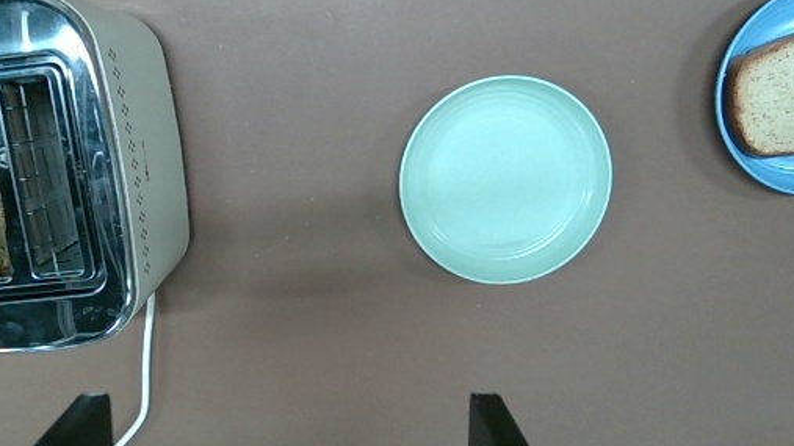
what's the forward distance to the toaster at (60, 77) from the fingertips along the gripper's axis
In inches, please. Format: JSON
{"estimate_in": 9.6}
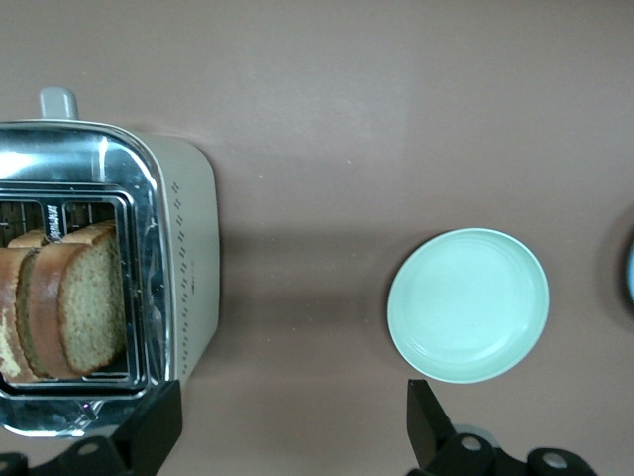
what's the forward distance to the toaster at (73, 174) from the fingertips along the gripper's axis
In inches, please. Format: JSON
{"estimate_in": 4.4}
